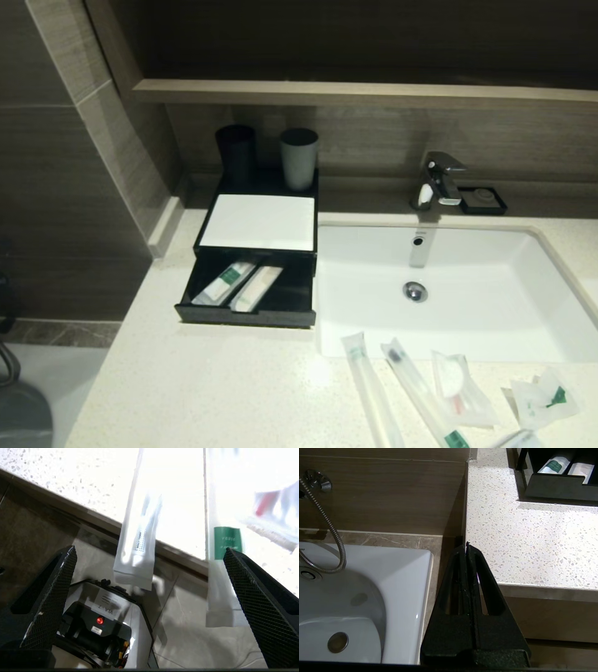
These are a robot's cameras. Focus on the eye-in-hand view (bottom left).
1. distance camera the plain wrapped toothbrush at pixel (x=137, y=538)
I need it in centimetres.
18.2 cm
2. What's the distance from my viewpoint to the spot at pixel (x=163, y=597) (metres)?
1.041 m
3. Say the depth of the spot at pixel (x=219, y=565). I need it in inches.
7.1 in
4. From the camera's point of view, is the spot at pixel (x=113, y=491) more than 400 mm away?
nope
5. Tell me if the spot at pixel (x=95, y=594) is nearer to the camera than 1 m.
yep
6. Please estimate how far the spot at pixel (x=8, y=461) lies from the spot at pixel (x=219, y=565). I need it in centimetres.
23.6 cm
